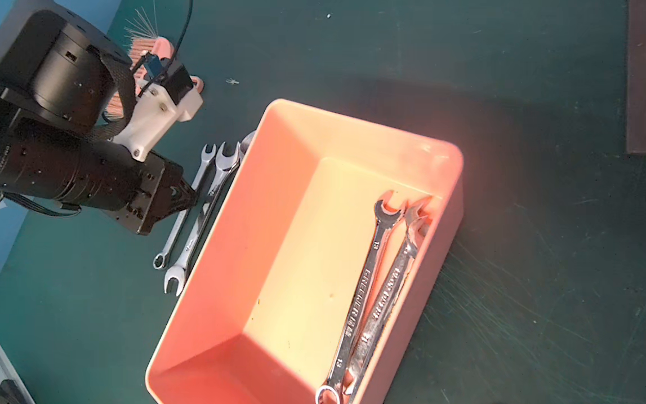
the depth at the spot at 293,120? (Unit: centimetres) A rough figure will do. 31
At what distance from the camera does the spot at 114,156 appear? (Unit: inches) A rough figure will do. 12
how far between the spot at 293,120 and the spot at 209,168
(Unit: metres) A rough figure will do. 0.17
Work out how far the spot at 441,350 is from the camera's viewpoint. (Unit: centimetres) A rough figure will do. 27
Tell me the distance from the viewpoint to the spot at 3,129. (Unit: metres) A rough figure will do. 0.23
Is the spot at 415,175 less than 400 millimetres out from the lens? yes
